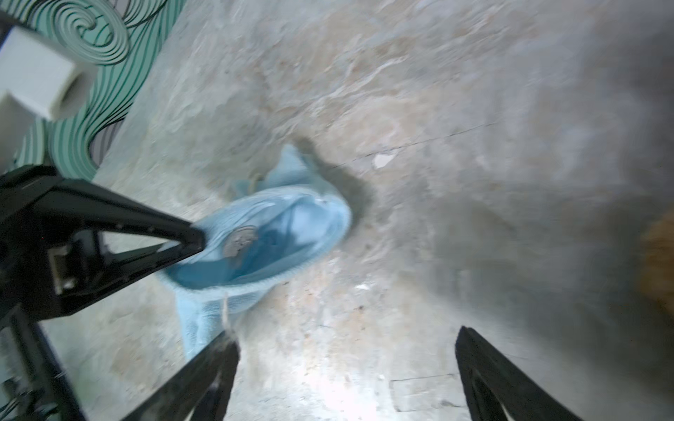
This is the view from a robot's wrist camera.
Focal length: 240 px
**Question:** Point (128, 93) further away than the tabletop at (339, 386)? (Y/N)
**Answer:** Y.

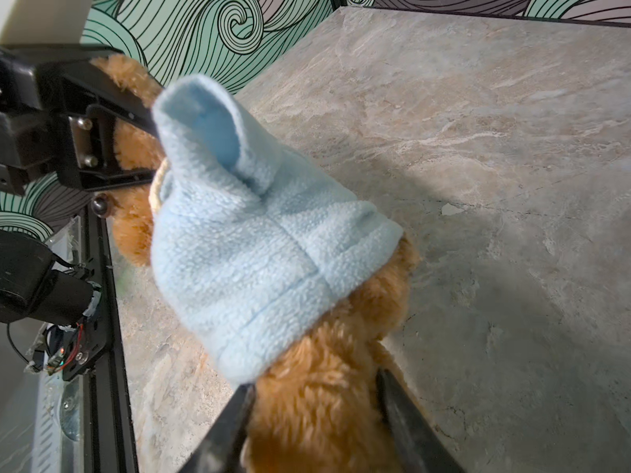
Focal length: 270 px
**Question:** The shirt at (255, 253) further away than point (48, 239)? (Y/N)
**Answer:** N.

